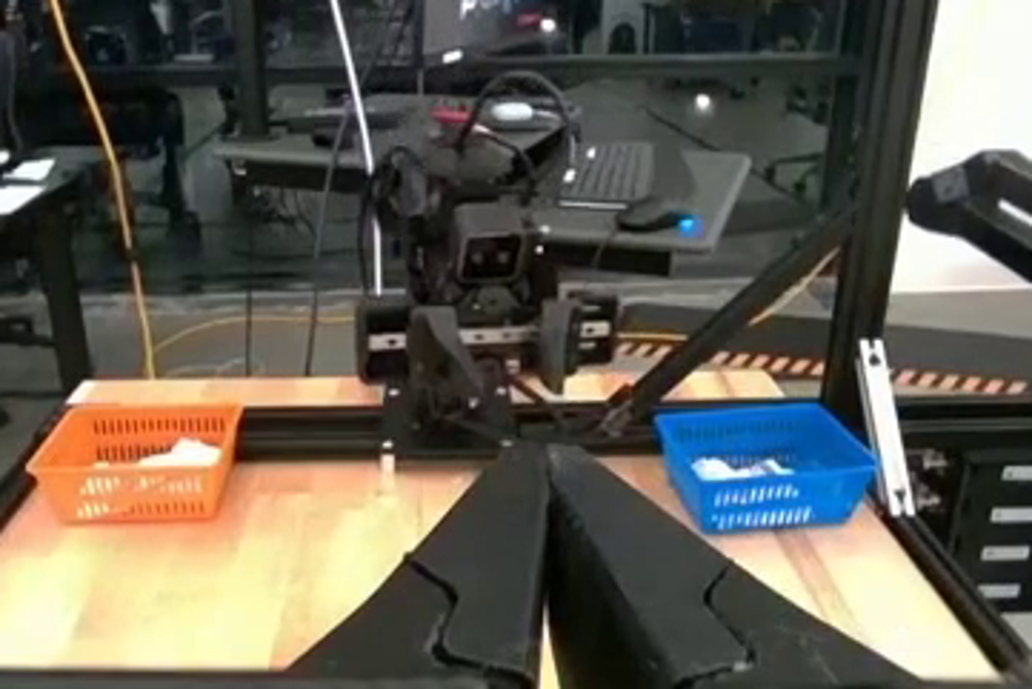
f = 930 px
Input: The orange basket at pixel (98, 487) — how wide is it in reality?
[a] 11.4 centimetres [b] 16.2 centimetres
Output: [b]
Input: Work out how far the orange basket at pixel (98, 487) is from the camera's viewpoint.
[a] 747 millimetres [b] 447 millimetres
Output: [a]
